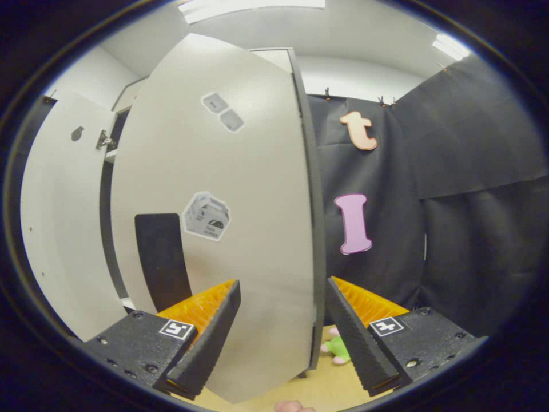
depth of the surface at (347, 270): In this image, the depth of the surface at (347, 270) is roughly 0.786 metres.
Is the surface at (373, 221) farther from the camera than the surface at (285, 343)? Yes
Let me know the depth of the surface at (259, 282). The image puts the surface at (259, 282) at a depth of 0.258 metres.
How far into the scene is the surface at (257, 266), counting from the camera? From where the picture was taken, the surface at (257, 266) is about 0.260 metres away.
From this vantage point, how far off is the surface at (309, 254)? From where the picture was taken, the surface at (309, 254) is about 0.283 metres away.
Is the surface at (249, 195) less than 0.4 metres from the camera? Yes
